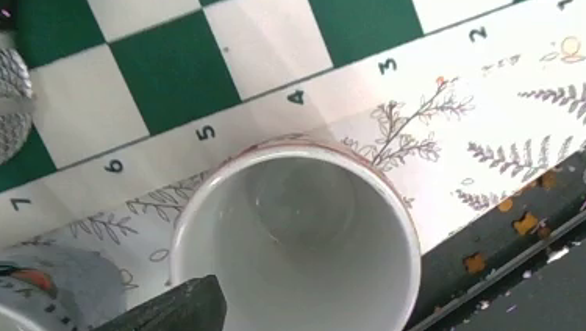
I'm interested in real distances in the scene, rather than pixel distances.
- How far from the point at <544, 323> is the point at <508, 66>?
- 113 mm.
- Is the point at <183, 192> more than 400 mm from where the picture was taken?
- Nope.
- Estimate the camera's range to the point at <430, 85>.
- 261 mm.
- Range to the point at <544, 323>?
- 276 mm.
